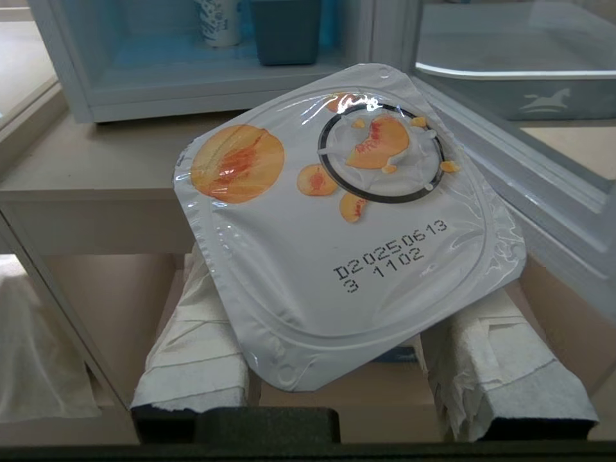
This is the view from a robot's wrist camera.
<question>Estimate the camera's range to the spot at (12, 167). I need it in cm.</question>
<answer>46 cm from the camera.</answer>
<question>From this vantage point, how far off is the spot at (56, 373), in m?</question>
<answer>Roughly 0.74 m from the viewpoint.</answer>
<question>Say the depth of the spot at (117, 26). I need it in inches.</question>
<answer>I'd estimate 22 in.</answer>
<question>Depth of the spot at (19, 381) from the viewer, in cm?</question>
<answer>Somewhere near 75 cm.</answer>
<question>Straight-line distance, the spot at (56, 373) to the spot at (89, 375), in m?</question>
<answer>~0.06 m</answer>
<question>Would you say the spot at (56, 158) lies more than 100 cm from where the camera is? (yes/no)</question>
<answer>No</answer>
